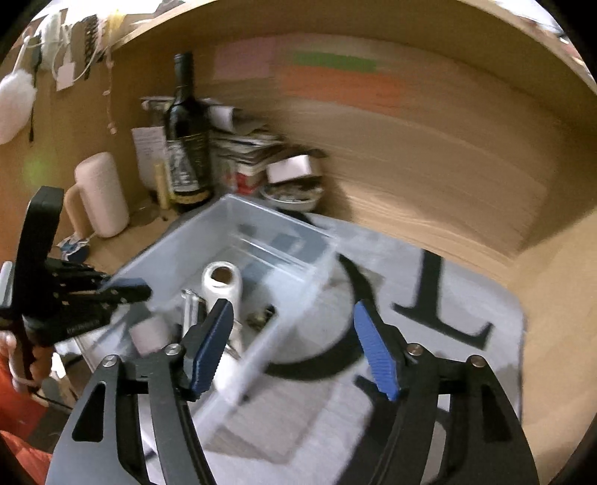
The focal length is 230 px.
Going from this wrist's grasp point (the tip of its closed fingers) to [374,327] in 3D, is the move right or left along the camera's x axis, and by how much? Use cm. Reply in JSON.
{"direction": "right", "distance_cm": 3.3}

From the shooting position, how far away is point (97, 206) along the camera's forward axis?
0.943 ft

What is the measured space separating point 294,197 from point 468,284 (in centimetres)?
32.1

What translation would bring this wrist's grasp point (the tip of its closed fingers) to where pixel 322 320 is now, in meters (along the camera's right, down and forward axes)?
(0.033, 0.046, 0.125)

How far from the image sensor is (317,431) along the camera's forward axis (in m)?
0.159

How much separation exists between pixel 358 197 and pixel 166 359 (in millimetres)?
408

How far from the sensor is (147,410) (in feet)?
0.481

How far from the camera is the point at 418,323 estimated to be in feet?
0.827

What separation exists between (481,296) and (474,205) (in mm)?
158

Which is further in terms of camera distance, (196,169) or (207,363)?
(196,169)

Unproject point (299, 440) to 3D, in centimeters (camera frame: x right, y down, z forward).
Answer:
(0.6, 16.9, 15.2)

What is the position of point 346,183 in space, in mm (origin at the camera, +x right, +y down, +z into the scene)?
(100, -120, 407)

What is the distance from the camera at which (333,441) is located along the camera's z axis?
150mm

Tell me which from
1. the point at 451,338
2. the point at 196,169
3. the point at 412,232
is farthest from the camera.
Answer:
the point at 412,232

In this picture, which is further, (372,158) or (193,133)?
(372,158)

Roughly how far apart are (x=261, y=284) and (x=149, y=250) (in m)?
0.141

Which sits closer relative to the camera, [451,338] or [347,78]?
[451,338]

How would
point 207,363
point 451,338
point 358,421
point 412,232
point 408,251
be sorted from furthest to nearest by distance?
point 412,232
point 408,251
point 451,338
point 358,421
point 207,363

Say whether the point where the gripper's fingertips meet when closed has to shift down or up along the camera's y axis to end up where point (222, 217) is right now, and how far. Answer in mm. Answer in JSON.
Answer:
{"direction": "up", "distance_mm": 78}

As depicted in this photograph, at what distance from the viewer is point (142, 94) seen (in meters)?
0.312

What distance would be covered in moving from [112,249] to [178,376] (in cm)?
38.0

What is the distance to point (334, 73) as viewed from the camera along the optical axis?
0.295 metres

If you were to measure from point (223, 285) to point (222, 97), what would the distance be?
408 millimetres

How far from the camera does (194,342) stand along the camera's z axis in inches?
3.06

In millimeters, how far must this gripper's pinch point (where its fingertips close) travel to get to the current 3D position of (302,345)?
119

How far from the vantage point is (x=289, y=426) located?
162mm

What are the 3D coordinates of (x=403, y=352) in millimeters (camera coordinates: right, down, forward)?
(41, 39, 72)
